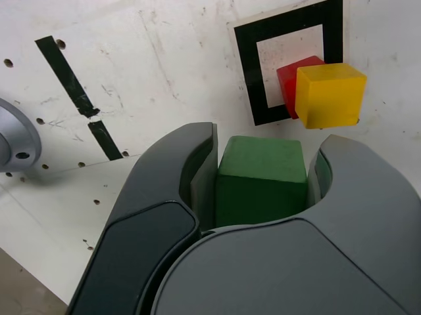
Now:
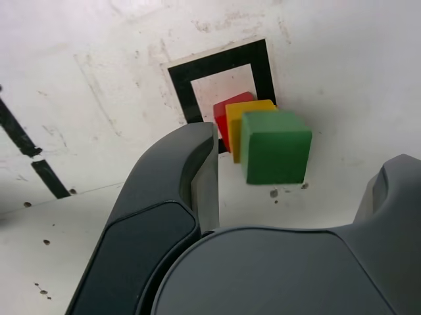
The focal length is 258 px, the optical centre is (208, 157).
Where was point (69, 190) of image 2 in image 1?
[122, 152]
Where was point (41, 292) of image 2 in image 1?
[88, 248]
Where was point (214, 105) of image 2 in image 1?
[278, 70]
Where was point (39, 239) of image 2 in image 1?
[89, 198]
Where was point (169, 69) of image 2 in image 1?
[235, 28]
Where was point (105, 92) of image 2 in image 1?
[167, 52]
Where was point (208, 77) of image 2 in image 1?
[275, 38]
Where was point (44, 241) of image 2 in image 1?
[94, 200]
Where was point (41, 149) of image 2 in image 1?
[98, 110]
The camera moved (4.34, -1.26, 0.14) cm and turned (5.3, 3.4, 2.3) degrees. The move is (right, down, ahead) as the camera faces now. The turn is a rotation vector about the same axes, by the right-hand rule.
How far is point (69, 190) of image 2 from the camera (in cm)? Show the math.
Match in image 1: (122, 152)
Lens distortion: small
With the camera's turn undone = (122, 152) rotated by (-5.3, -3.4, -2.3) degrees = (105, 180)
Disparity in x = 105 - 69 = 36 px
Pixels from centre = 105 - 208 = -103 px
Depth = (focal length * move right - pixels from centre * move ahead) / disparity = (258 * 4.34 - (-103) * 0.14) / 36 = (1119.72 - (-14.42)) / 36 = 1134.14 / 36 = 31.5 cm
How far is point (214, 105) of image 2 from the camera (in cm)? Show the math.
Match in image 1: (278, 70)
Lens distortion: small
With the camera's turn undone = (278, 70) rotated by (-5.3, -3.4, -2.3) degrees = (257, 95)
Disparity in x = 257 - 214 = 43 px
Pixels from centre = 257 - 208 = 49 px
Depth = (focal length * move right - pixels from centre * move ahead) / disparity = (258 * 4.34 - 49 * 0.14) / 43 = (1119.72 - 6.86) / 43 = 1112.86 / 43 = 25.9 cm
